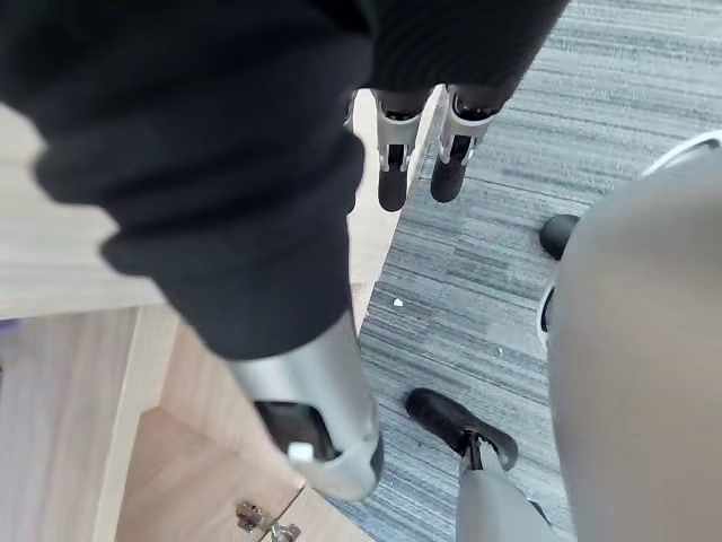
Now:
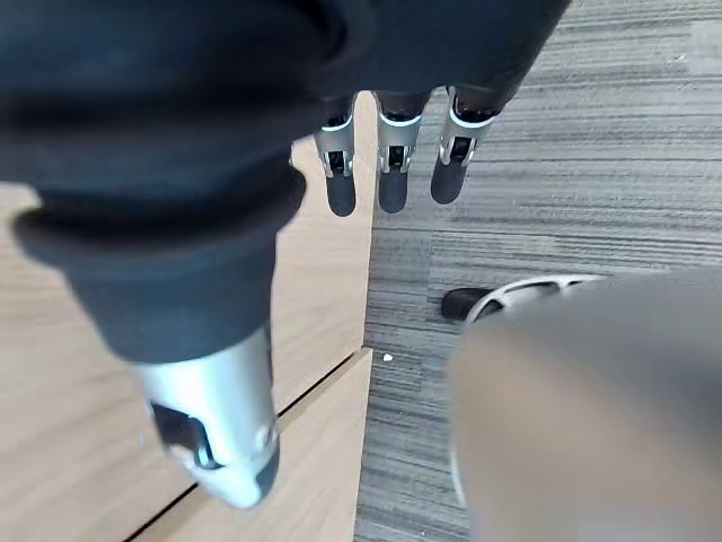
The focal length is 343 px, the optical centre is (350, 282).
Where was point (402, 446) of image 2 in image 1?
[391, 393]
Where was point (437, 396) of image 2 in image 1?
[439, 351]
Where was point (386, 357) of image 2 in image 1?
[397, 302]
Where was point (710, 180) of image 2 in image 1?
out of view
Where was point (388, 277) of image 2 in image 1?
[419, 220]
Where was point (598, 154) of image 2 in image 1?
[674, 132]
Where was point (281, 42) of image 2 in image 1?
on the gripper
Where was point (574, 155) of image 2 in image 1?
[649, 128]
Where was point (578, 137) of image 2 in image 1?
[658, 109]
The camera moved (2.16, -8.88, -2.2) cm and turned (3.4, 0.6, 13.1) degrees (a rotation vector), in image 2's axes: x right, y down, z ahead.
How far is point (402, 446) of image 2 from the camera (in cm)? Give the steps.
Same point in image 1: (391, 393)
Lens distortion: small
Corrected for the turn = (391, 393) rotated by (-3.4, -0.6, -13.1) degrees = (415, 403)
Shift in y = 403 − 446 = -43 px
Pixels from centre = 403 − 282 = 121 px
Depth = (focal length × move down − pixels from centre × move ahead) ÷ shift = (343 × (-8.88) − 121 × (-2.2)) ÷ (-43) = (-3045.84 − (-266.2)) ÷ (-43) = -2779.64 ÷ (-43) = 64.6 cm
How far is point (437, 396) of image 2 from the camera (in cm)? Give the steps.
Same point in image 1: (439, 351)
Lens distortion: small
Corrected for the turn = (439, 351) rotated by (-3.4, -0.6, -13.1) degrees = (452, 350)
Shift in y = 350 − 396 = -46 px
Pixels from centre = 350 − 282 = 68 px
Depth = (focal length × move down − pixels from centre × move ahead) ÷ shift = (343 × (-8.88) − 68 × (-2.2)) ÷ (-46) = (-3045.84 − (-149.6)) ÷ (-46) = -2896.24 ÷ (-46) = 63.0 cm
